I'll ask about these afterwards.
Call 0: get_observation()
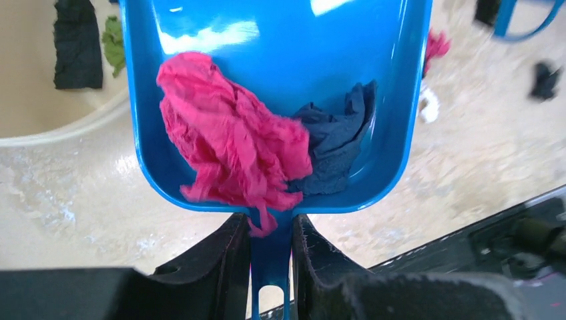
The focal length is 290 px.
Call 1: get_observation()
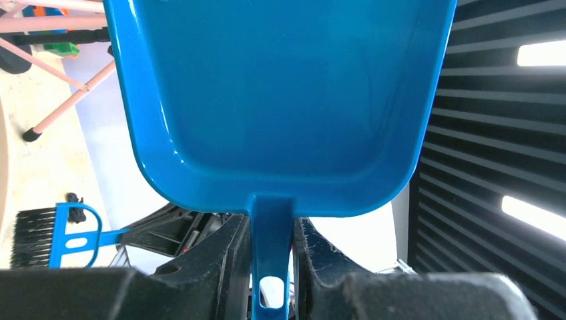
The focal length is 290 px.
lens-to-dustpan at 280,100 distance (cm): 12.6
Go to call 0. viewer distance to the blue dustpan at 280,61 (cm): 13.0
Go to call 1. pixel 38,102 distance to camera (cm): 56.4
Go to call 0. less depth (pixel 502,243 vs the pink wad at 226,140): pink wad at 226,140
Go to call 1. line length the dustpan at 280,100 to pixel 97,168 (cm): 83.6
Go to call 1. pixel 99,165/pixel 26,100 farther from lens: pixel 99,165
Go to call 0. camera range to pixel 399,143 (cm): 12.4
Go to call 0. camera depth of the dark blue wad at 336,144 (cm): 13.3
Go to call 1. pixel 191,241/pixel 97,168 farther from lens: pixel 97,168
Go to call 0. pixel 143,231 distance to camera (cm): 42.0
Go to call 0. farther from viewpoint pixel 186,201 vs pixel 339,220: pixel 339,220
